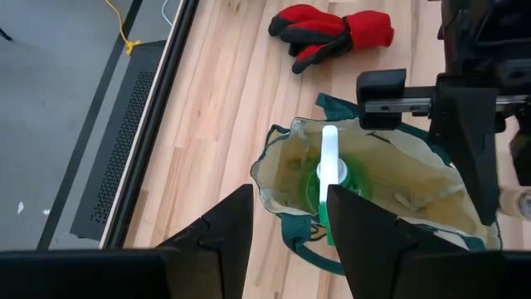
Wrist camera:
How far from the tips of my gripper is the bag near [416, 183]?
0.192 metres

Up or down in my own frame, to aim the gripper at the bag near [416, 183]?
down

